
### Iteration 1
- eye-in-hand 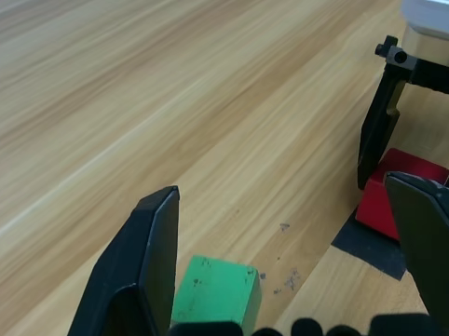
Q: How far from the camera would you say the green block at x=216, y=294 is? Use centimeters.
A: About 19.8cm from the camera.

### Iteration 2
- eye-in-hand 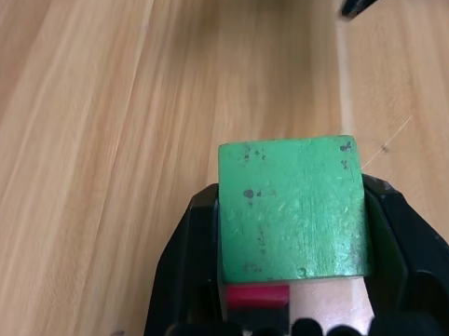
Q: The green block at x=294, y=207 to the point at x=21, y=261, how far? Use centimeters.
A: It's about 16.7cm.
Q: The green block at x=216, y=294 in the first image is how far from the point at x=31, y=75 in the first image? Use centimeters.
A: ~40.9cm
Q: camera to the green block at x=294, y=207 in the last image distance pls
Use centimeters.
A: Estimated at 10.0cm.
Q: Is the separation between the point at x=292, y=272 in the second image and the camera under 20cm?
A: yes
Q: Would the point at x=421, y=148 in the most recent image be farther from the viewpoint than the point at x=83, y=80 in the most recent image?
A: no
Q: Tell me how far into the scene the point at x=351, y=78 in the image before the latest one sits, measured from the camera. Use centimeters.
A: It's about 38.5cm away.
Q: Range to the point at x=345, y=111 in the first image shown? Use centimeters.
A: The depth is 35.0cm.
